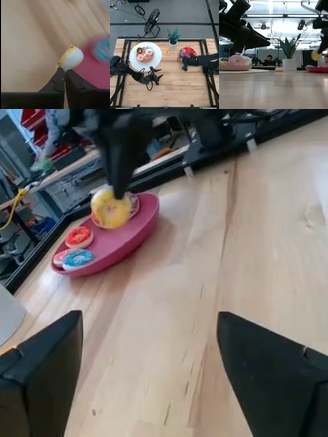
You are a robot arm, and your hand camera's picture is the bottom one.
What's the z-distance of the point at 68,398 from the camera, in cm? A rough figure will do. Roughly 9 centimetres
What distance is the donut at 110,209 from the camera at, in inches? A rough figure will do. Roughly 19 inches
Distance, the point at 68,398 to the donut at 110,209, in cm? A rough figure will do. Roughly 42 centimetres
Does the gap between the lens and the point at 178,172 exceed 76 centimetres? No
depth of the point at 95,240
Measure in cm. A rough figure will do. Roughly 50 centimetres
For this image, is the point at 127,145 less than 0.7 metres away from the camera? Yes
